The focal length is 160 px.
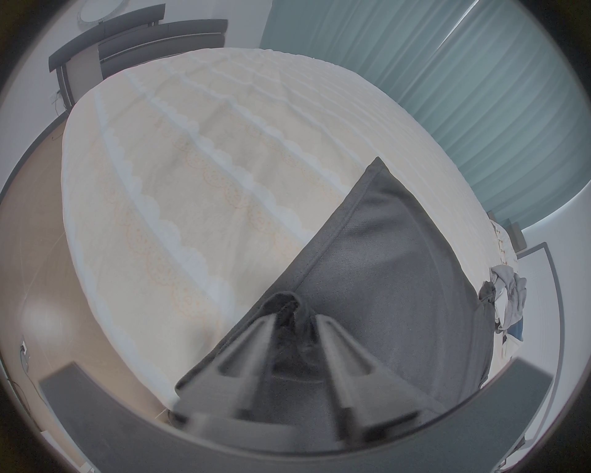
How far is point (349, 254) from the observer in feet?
0.440

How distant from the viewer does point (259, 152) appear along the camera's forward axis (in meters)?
0.152

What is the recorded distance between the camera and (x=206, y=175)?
122 mm

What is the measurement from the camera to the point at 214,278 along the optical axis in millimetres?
97

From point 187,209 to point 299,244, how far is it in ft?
0.300

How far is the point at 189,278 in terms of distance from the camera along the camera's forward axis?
0.091 meters

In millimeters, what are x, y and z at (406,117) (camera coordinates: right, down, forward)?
(561, -597, 575)

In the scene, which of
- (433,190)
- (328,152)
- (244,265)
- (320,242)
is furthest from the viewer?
(433,190)

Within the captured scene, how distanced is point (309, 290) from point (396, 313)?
94 millimetres

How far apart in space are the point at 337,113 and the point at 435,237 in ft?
0.913

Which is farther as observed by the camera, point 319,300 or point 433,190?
point 433,190

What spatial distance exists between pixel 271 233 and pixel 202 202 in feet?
0.197

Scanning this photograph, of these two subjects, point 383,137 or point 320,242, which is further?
point 383,137

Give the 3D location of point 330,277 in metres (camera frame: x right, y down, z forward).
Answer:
(0.028, 0.032, 0.121)

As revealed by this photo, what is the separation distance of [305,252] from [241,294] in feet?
0.183

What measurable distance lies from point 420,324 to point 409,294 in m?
0.038

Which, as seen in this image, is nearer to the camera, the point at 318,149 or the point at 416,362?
the point at 416,362

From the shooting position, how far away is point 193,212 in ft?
0.353

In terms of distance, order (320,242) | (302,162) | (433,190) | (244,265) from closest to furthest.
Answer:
(244,265), (320,242), (302,162), (433,190)

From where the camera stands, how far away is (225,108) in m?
0.161

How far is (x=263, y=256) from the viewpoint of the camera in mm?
114

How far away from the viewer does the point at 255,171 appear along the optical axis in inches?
5.53

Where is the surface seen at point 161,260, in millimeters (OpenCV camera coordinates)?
(-89, 16, 88)
